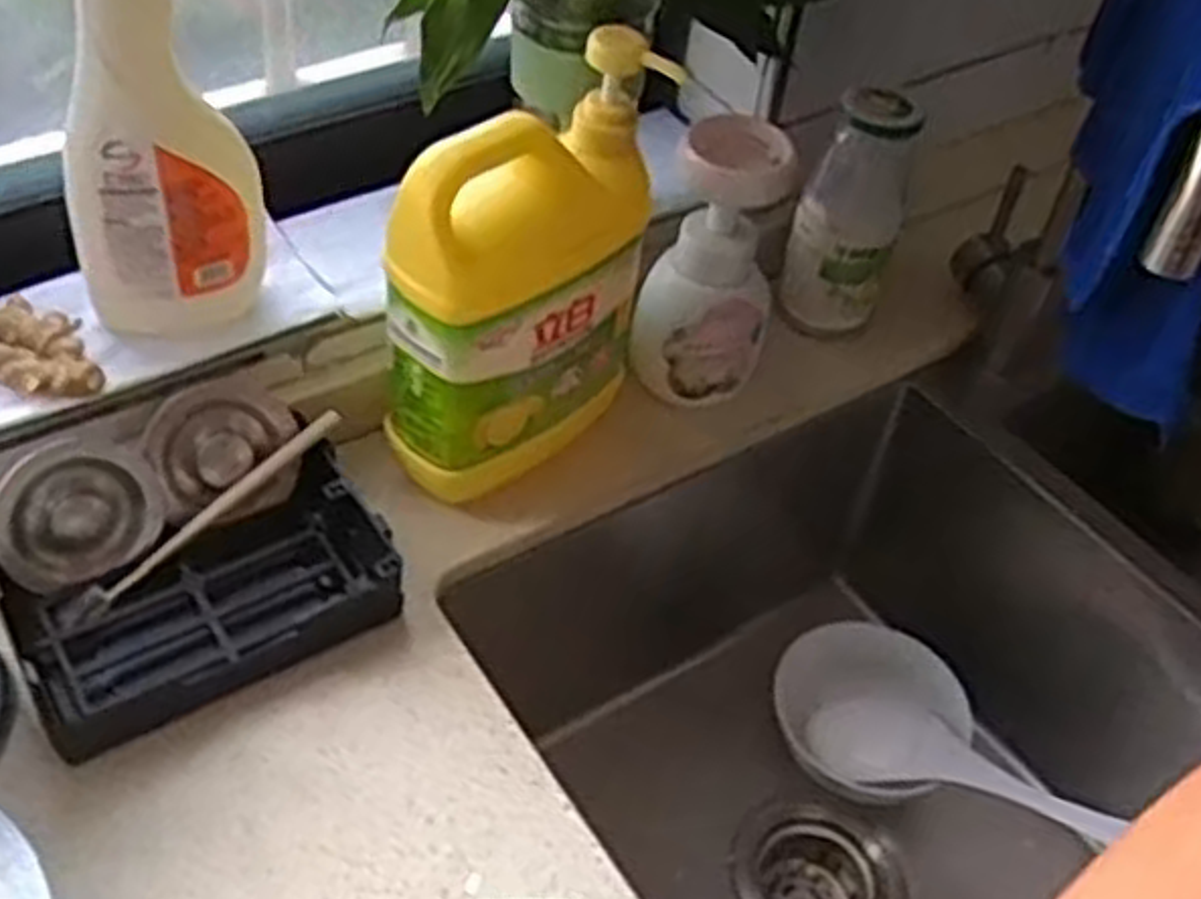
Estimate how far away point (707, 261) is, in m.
0.701
